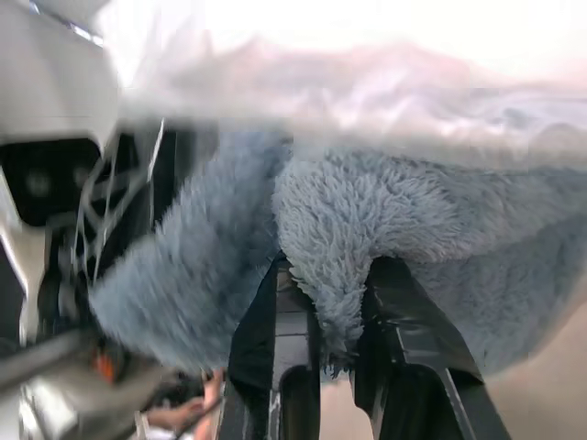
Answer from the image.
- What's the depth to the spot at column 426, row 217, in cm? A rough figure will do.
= 7
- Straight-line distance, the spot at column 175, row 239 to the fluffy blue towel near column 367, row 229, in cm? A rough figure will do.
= 4
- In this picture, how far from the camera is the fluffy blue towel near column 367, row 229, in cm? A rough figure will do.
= 7
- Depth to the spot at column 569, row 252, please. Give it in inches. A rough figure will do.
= 3
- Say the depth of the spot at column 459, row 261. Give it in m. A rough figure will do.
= 0.08
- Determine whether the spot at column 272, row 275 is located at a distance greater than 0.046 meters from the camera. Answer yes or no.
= Yes
